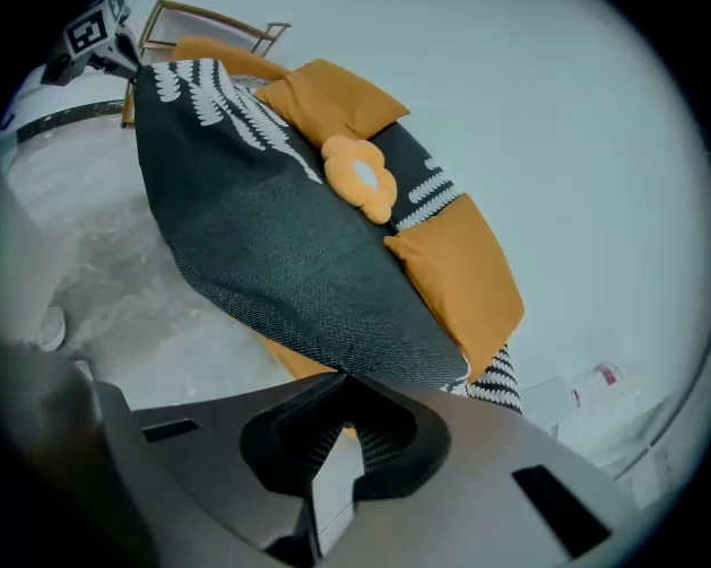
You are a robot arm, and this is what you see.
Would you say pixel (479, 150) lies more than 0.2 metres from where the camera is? yep
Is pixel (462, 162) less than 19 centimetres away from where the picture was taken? nope
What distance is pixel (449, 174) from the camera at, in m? 0.508 metres
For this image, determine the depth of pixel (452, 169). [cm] 49.5 centimetres
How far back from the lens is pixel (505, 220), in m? 0.497 metres
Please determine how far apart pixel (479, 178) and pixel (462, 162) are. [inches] 3.3 inches
